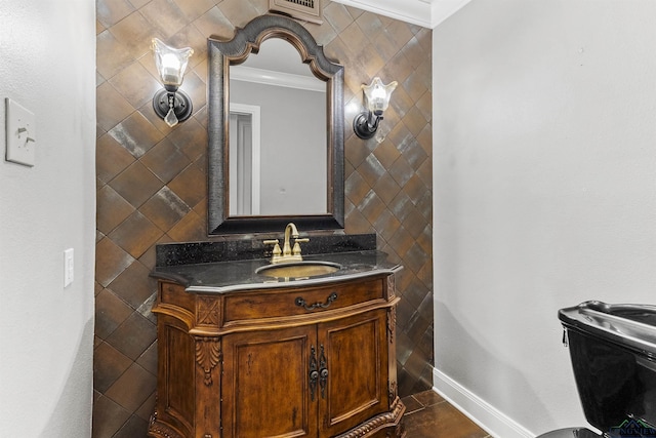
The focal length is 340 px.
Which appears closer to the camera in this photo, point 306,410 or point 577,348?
point 577,348

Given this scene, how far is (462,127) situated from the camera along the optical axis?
2215 mm

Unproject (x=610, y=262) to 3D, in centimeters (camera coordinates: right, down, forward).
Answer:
(117, 18, 143)

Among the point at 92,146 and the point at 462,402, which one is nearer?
the point at 92,146

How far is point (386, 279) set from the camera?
5.53ft

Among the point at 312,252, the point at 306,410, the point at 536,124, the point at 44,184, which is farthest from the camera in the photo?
the point at 312,252

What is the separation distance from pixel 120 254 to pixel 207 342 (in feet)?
2.39

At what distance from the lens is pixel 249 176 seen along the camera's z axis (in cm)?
195

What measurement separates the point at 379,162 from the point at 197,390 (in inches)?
64.9

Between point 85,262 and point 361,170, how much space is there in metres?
1.55

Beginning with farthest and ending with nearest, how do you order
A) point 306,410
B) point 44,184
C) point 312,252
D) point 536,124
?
point 312,252
point 536,124
point 306,410
point 44,184

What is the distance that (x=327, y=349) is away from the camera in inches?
59.2

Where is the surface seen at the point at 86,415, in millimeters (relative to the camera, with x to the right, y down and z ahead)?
(-1064, 868, 1517)

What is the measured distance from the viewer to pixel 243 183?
194cm

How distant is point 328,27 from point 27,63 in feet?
5.59

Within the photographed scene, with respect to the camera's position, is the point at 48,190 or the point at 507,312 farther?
the point at 507,312

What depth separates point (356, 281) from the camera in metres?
1.58

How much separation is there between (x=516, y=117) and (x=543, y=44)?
0.35m

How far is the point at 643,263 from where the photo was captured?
1321 millimetres

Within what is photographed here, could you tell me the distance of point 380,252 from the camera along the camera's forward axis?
85.7 inches

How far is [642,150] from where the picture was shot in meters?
1.32

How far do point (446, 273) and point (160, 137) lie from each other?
76.4 inches

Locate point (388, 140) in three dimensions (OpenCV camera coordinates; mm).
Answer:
(411, -532, 2320)
